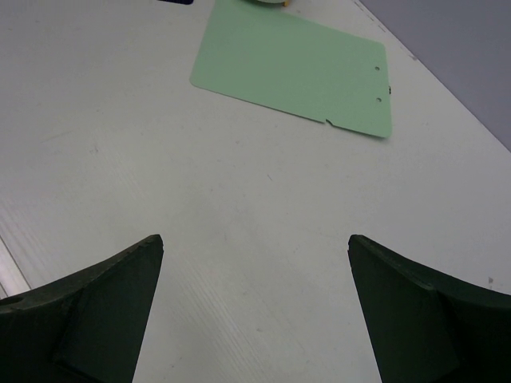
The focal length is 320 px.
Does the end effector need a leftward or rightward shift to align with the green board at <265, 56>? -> Right
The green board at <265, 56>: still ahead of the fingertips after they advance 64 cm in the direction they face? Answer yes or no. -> No
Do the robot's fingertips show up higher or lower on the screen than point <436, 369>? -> Higher
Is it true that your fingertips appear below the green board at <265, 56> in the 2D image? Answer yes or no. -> Yes
